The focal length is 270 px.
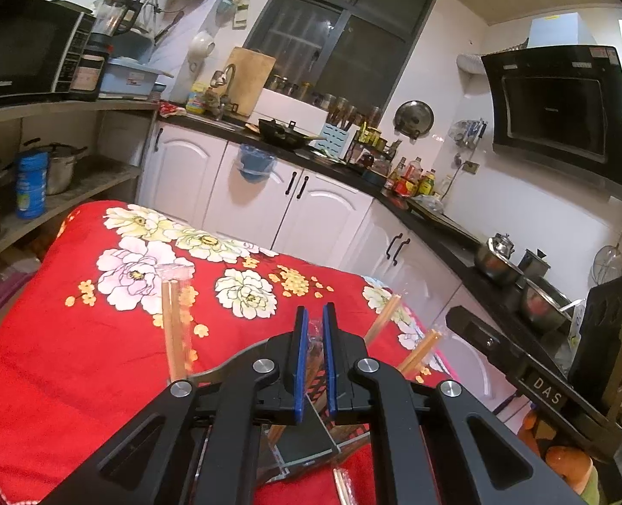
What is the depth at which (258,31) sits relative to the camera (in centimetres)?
139.3

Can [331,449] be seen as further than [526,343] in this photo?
No

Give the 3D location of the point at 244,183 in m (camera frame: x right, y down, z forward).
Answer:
(-0.336, -0.350, 1.289)

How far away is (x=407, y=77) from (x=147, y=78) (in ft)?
5.582

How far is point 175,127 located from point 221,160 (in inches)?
12.49

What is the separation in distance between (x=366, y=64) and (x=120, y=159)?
5.823ft

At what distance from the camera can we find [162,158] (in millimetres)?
1172

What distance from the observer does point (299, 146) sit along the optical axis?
133.0 cm

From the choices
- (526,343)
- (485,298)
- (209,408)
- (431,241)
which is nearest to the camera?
(209,408)

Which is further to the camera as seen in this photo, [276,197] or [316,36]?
[316,36]

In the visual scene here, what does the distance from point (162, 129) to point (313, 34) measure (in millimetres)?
1347

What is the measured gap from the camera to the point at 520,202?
1013mm

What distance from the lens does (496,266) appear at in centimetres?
60.4

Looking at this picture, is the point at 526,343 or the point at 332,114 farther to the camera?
the point at 332,114

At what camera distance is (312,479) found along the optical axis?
0.667 feet

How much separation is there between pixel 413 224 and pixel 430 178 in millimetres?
855

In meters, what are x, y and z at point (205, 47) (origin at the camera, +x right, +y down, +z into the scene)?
(-0.646, -1.260, 1.165)

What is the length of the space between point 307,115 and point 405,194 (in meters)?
0.848

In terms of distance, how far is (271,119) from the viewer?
5.335ft

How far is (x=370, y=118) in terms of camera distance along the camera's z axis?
1705 millimetres

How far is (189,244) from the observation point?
1.509ft

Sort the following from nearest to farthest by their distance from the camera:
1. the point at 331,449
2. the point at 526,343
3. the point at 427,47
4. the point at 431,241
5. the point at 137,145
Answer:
the point at 331,449
the point at 526,343
the point at 431,241
the point at 137,145
the point at 427,47

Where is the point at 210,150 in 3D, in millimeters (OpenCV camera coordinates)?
(-502, -510, 1190)
